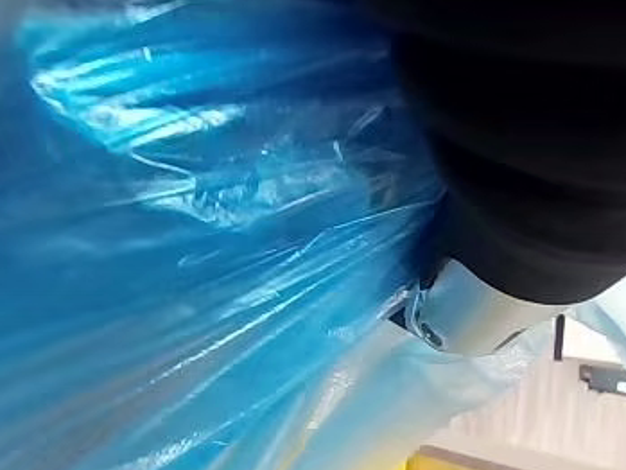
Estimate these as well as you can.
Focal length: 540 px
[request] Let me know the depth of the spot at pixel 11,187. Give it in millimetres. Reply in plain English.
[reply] Relative to the camera, the spot at pixel 11,187 sits at a depth of 103 millimetres.
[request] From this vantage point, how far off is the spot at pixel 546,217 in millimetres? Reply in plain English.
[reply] The spot at pixel 546,217 is at a depth of 73 millimetres.
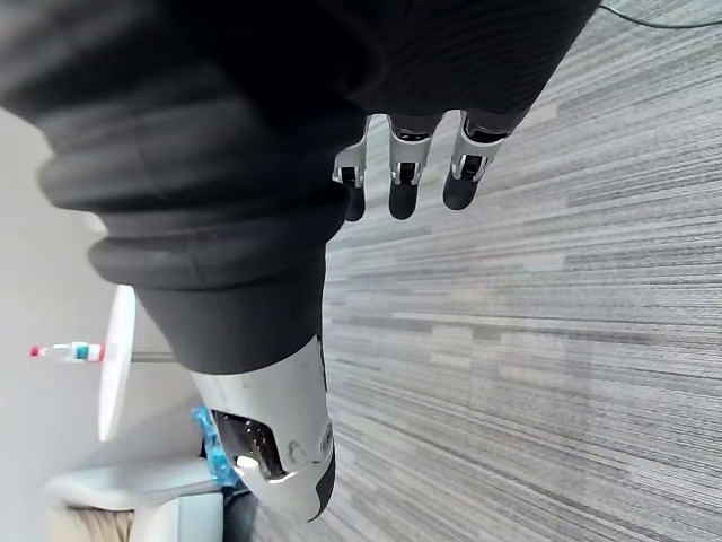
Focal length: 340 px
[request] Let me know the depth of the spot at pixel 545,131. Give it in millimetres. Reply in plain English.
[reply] Relative to the camera, the spot at pixel 545,131 sits at a depth of 651 millimetres.
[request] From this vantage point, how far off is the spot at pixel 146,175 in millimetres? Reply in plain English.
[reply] The spot at pixel 146,175 is at a depth of 44 millimetres.
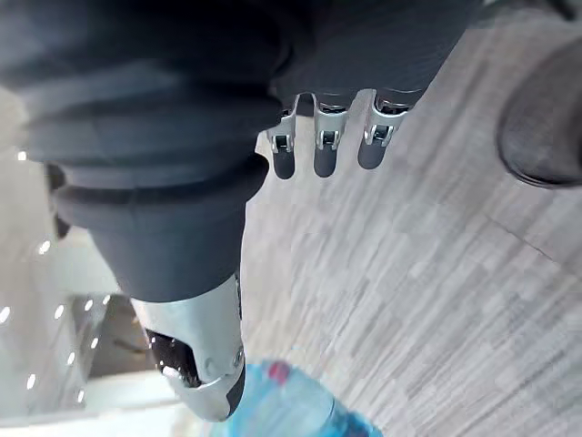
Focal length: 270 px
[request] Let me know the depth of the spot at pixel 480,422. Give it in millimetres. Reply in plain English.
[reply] Relative to the camera, the spot at pixel 480,422 sits at a depth of 701 millimetres.
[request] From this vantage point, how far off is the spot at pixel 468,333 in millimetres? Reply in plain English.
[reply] The spot at pixel 468,333 is at a depth of 759 millimetres.
